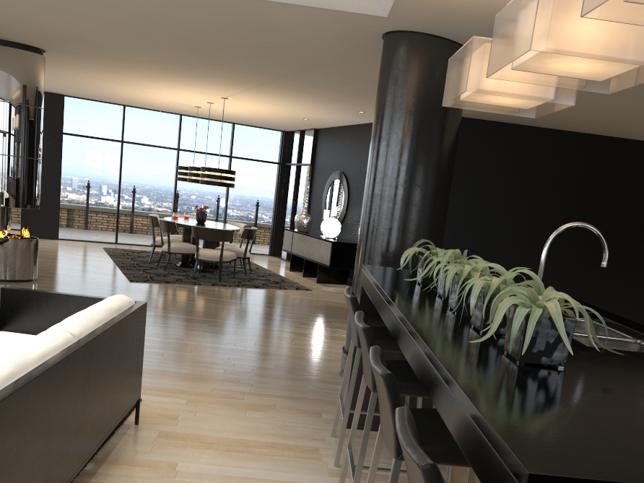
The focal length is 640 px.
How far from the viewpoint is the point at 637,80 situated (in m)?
2.58

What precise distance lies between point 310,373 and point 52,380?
3135mm

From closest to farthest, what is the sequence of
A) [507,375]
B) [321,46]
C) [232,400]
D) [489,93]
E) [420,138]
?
1. [507,375]
2. [489,93]
3. [232,400]
4. [420,138]
5. [321,46]

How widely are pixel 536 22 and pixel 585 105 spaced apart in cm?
518

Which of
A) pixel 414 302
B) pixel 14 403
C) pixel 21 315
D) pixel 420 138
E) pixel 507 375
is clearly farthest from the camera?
pixel 420 138

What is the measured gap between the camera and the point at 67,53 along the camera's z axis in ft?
25.5

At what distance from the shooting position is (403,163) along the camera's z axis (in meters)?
4.99

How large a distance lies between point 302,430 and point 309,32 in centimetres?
320

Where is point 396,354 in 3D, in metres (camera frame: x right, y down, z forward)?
(0.47, 0.72, 4.02)

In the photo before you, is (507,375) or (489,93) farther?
(489,93)

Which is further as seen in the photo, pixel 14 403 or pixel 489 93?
pixel 489 93

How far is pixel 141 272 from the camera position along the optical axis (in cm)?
959

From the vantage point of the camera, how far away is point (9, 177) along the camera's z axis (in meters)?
7.58

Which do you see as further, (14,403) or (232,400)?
(232,400)

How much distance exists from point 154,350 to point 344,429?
2.52 meters

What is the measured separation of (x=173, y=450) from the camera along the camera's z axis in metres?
3.42

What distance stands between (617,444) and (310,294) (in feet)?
27.3

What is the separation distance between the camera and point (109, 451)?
3309 mm

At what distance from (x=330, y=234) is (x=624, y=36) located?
8.58 meters

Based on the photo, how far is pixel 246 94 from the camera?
9.38 meters

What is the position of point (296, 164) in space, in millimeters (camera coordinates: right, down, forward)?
(-531, -1574, 13540)

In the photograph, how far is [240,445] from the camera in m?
3.59

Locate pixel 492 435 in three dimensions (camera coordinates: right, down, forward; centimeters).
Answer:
(33, 37, 119)
